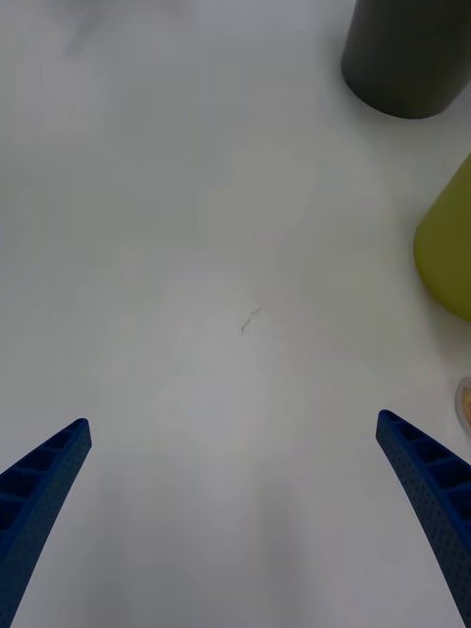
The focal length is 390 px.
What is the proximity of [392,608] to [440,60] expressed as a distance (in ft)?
1.685

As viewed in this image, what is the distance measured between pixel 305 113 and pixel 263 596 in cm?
48.7

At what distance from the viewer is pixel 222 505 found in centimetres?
29.3

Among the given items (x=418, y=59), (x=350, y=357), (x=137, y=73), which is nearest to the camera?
(x=350, y=357)

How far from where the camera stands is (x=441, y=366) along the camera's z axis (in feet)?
1.183

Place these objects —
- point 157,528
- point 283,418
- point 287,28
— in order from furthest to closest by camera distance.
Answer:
point 287,28, point 283,418, point 157,528

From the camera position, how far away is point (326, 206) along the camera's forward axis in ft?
1.354

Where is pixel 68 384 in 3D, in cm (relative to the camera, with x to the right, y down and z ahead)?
(-13.0, 5.4, 30.6)

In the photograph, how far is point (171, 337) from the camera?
33.5cm

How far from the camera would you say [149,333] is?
33.2 centimetres

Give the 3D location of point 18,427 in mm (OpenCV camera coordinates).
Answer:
(-161, 83, 288)

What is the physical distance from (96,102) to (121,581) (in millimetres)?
449

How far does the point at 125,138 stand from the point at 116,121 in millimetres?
26

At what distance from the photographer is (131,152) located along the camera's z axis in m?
0.399

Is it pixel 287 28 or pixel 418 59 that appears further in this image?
pixel 287 28

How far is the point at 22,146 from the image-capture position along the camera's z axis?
1.241ft

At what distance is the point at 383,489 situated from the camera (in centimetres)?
31.5

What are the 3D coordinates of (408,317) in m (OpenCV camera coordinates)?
(0.174, 0.000, 0.376)

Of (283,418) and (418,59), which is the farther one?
(418,59)

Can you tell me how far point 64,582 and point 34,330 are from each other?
0.185 metres

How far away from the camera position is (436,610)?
0.943ft

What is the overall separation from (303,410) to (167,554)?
152 millimetres

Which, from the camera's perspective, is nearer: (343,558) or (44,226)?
(343,558)
